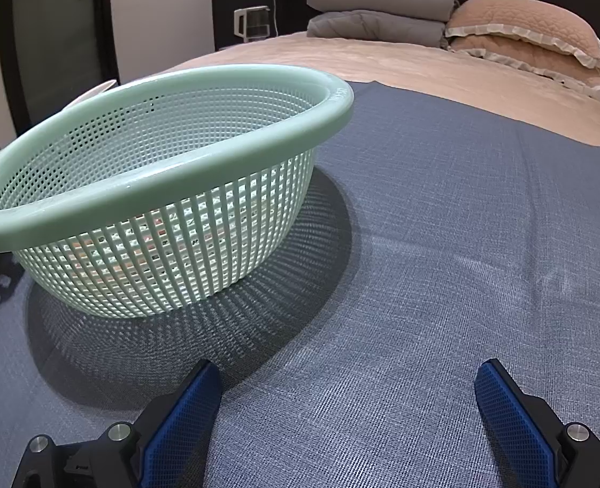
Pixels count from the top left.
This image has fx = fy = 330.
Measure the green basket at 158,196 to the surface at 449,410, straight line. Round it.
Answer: Approximately 11 cm.
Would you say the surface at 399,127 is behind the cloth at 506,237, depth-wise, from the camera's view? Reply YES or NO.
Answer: YES.
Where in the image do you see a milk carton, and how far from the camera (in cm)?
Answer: I can't answer that: there isn't a milk carton in the photo.
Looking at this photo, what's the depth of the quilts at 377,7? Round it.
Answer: Approximately 105 cm.
